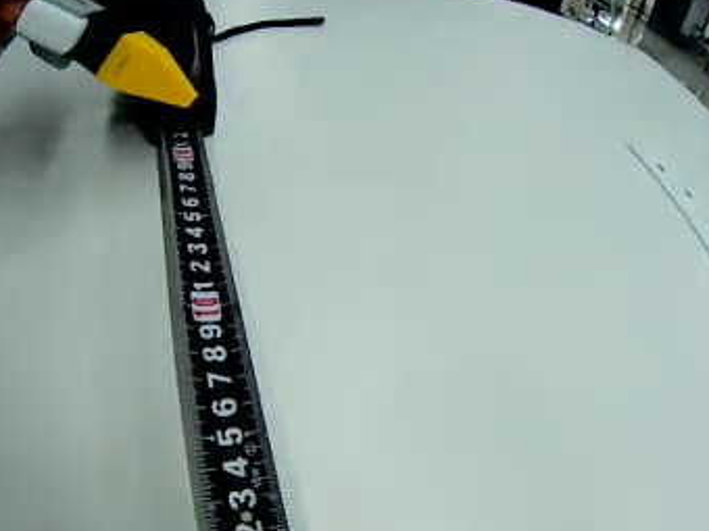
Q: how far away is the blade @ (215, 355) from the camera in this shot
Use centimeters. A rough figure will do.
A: 13 centimeters
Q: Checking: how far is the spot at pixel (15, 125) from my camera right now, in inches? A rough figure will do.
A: 9 inches
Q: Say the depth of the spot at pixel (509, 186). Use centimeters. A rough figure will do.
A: 25 centimeters
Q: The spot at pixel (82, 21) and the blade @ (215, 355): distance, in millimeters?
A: 168 millimeters
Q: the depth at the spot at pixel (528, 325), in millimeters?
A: 183 millimeters
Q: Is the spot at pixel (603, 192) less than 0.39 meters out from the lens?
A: yep
